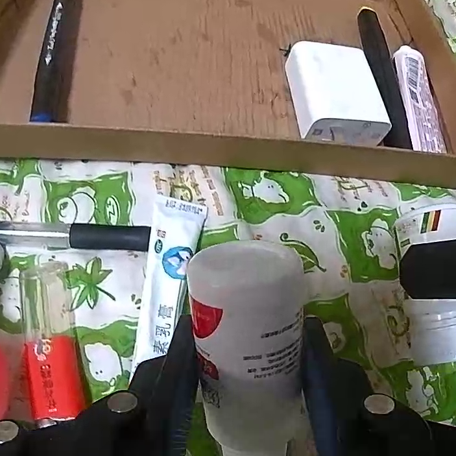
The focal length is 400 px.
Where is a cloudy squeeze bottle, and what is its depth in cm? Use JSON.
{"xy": [248, 295], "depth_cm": 9.0}
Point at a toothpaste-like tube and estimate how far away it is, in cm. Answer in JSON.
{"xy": [176, 218], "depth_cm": 17.5}
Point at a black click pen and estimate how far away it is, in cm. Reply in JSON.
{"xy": [53, 75], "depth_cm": 18.5}
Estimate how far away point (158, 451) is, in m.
0.067
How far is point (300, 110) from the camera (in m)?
0.205
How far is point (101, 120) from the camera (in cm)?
19.2
